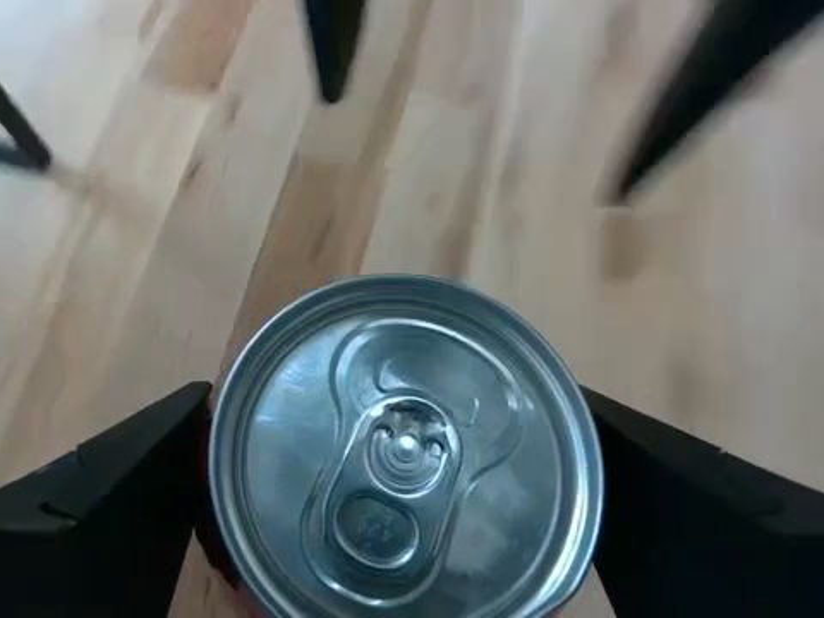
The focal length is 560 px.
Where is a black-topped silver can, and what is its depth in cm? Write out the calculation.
Location: (407, 479)
Edges: (212, 447), (598, 447)
Span in the image = 598 - 212 = 386 px
Actual span ≈ 5.7 cm
Distance = focal length × actual span / span in the image = 560 × 5.7 / 386 = 8.3 cm
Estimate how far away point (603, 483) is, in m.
0.081
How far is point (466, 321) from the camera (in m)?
0.090
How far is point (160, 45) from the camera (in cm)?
27.3
